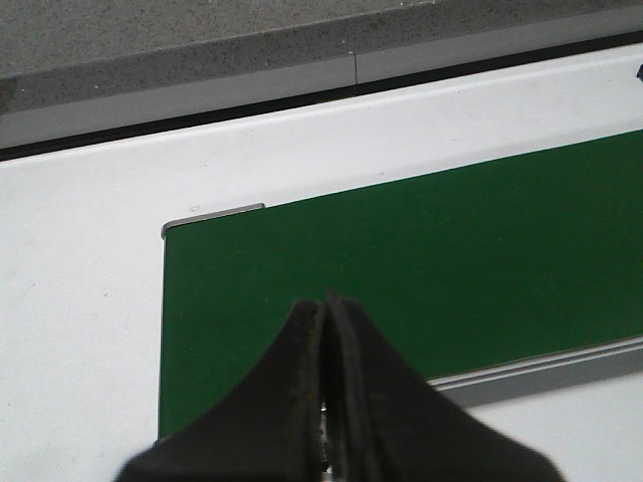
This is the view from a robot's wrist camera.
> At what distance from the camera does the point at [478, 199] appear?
~35.5 centimeters
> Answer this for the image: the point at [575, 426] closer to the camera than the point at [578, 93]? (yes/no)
yes
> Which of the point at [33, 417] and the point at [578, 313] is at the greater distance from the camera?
the point at [33, 417]
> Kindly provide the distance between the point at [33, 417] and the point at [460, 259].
~32.8 centimeters
